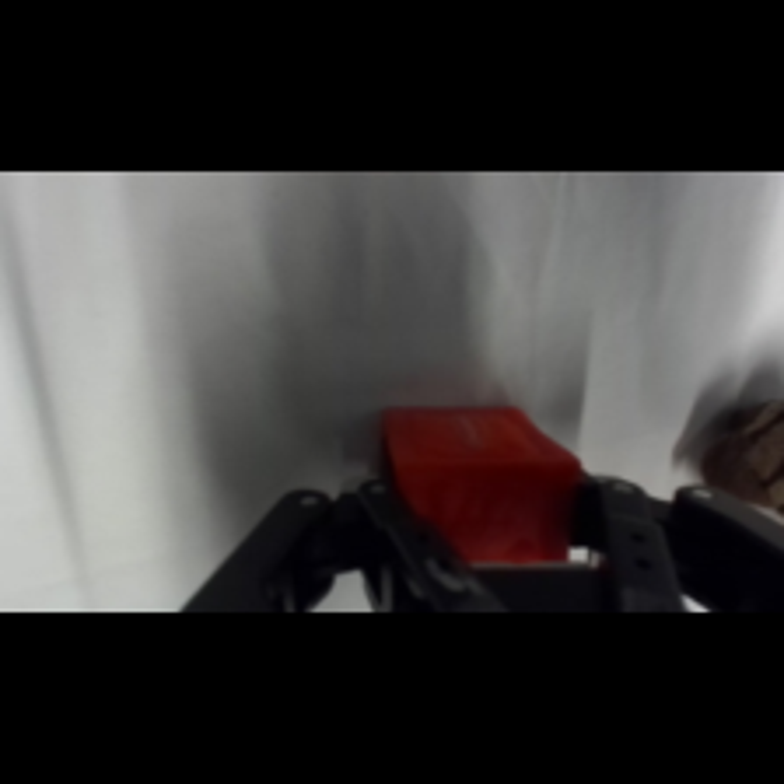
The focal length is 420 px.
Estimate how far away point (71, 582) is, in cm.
16.8
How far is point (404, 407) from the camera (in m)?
0.164
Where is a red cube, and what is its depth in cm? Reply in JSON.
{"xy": [477, 481], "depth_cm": 11.8}
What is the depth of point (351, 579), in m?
0.180
